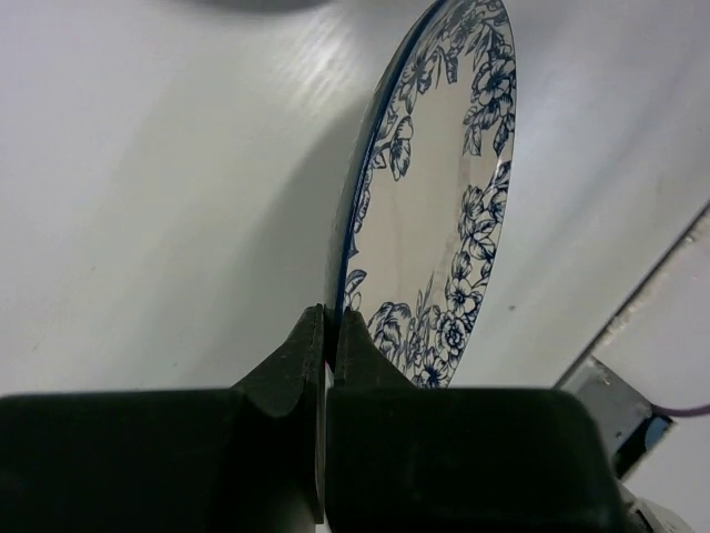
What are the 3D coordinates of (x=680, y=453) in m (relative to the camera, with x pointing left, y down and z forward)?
(-0.310, 0.180, 0.415)

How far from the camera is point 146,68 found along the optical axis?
10.20 inches

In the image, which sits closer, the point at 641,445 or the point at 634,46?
the point at 634,46

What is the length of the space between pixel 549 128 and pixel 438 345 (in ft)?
0.672

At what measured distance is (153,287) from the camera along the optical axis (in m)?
0.290

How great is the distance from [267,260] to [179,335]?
0.082 metres

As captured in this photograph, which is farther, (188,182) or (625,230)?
(625,230)

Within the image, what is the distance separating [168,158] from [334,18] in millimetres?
137

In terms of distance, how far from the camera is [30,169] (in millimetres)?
260

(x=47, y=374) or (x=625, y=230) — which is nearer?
(x=47, y=374)

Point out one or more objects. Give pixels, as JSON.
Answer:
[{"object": "plate", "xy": [433, 200]}]

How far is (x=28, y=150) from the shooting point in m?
0.257

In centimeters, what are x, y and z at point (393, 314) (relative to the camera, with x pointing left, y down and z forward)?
(-1.3, 1.9, 17.1)

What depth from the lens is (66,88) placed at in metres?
0.253

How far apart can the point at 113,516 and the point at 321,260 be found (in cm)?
28.1

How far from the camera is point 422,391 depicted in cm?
3.5

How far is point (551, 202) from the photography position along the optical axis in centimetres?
33.1

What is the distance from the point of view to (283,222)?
11.70 inches
